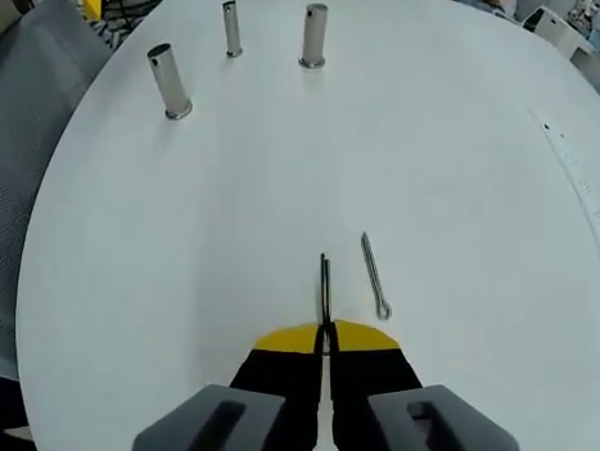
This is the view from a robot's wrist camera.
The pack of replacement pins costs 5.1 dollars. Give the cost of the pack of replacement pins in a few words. 5.1 dollars
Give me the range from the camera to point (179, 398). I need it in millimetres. 119 millimeters
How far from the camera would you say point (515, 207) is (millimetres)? 174 millimeters
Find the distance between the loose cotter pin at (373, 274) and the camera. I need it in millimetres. 153 millimeters
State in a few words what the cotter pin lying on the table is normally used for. Securing a fastener in place
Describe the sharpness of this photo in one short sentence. The image is somewhat soft and low in detail.
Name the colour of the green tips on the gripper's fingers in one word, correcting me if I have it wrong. Yellow
